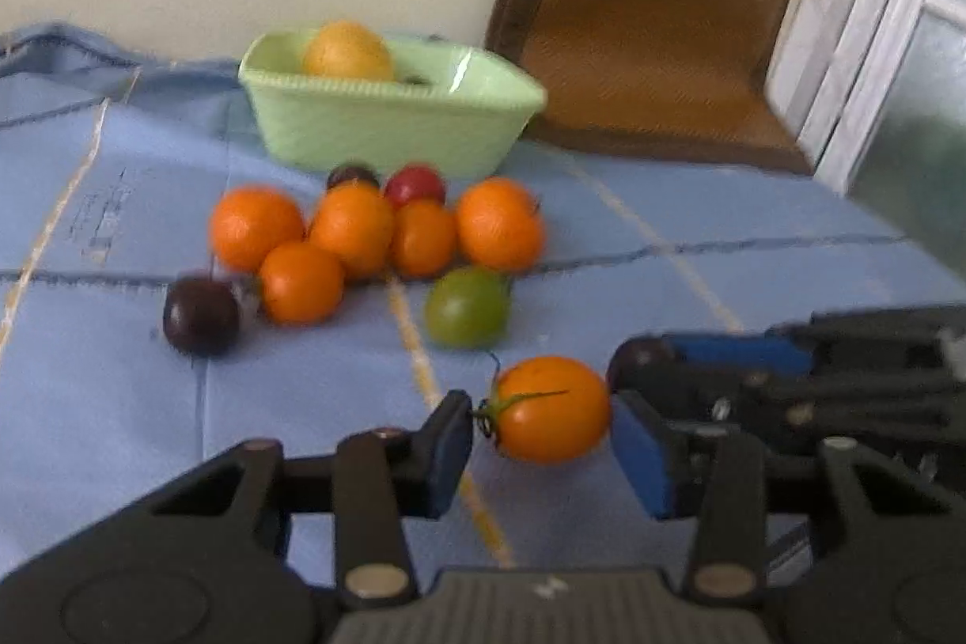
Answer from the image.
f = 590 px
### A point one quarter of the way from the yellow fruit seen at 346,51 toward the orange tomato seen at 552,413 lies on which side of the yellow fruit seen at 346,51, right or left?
right

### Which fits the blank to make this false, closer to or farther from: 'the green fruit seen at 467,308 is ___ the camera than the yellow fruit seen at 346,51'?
farther from

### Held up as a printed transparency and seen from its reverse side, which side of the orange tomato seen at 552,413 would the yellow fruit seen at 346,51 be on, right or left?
right

